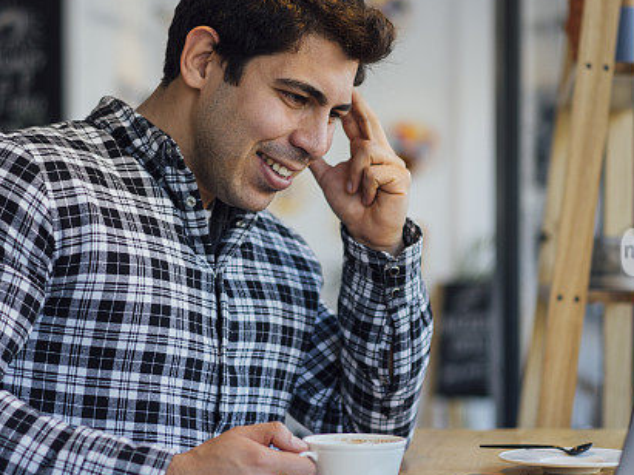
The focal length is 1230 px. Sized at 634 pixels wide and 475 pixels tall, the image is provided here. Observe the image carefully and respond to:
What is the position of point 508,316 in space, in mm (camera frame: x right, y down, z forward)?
(491, 204, 3143)

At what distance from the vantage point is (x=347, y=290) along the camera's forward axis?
66.0 inches

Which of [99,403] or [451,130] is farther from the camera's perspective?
[451,130]

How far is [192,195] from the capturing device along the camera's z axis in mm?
1539

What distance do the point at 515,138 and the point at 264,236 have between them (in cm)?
156

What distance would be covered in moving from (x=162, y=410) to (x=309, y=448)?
0.29 meters

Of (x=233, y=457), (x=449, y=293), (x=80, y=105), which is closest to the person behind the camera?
(x=233, y=457)

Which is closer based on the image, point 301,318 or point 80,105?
point 301,318

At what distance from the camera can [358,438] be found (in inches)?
49.6

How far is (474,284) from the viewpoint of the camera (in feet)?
17.9

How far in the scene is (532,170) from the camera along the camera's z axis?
3.33 metres

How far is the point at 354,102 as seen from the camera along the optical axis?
1734 millimetres

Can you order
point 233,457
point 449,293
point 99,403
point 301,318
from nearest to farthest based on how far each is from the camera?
point 233,457, point 99,403, point 301,318, point 449,293

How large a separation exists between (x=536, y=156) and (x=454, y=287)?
1976 mm

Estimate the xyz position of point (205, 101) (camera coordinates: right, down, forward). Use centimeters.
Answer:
(-14, -17, 158)

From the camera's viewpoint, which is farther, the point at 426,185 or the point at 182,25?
the point at 426,185

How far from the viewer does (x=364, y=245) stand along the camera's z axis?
1663 mm

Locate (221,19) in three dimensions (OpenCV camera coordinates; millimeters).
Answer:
(-120, -275, 1557)

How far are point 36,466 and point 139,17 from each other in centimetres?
435

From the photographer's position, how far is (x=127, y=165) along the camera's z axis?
5.00 ft

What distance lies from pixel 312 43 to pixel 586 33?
3.26 feet

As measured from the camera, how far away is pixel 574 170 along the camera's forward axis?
7.75 ft

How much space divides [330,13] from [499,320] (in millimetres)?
1783
